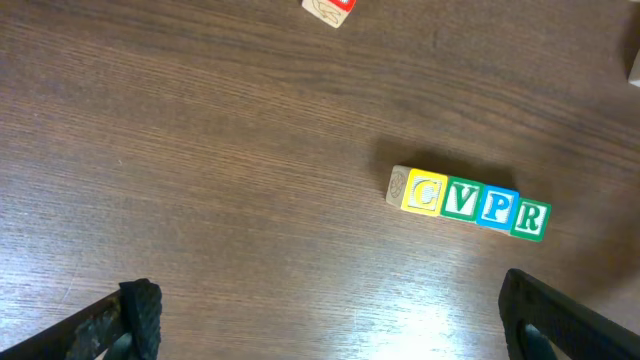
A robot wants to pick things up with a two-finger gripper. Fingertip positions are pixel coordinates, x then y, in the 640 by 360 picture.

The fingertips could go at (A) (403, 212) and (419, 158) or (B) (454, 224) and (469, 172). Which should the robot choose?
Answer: B

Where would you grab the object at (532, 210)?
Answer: [[453, 230], [472, 167]]

